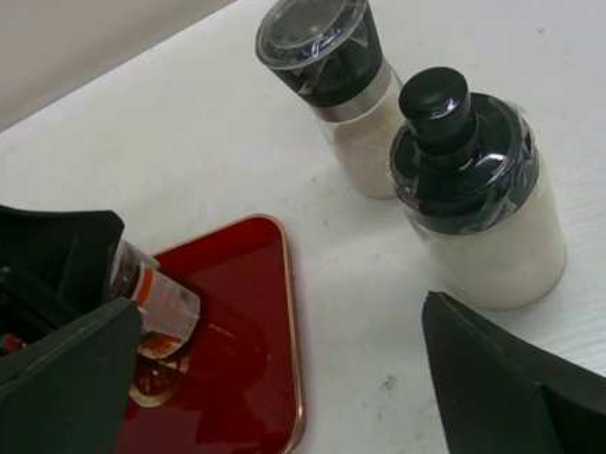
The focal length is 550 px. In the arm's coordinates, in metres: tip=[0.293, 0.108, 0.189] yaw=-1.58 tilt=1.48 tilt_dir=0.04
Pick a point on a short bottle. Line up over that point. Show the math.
Short bottle: at (471, 182)
Going straight down, the gripper lands at: (456, 440)
Gap right in the image ~ 0.049 m
Gap up in the image ~ 0.065 m
Image right, in the arm's axes = (cos(yaw), sin(yaw)) = (cos(-1.58), sin(-1.58)) = (-0.009, -1.000)
Image up, in the arm's axes = (-sin(yaw), cos(yaw)) = (1.000, -0.009)
Move = gap right * image right + gap up * image up = 0.049 * (-0.009, -1.000) + 0.065 * (1.000, -0.009) = (0.065, -0.050) m
New position = tip + move = (0.293, 0.108) + (0.065, -0.050) = (0.358, 0.058) m
Length of the move = sqrt(0.065**2 + (-0.050)**2) = 0.082 m
Already lined up (within 0.02 m)? 0.082 >= 0.02, so no
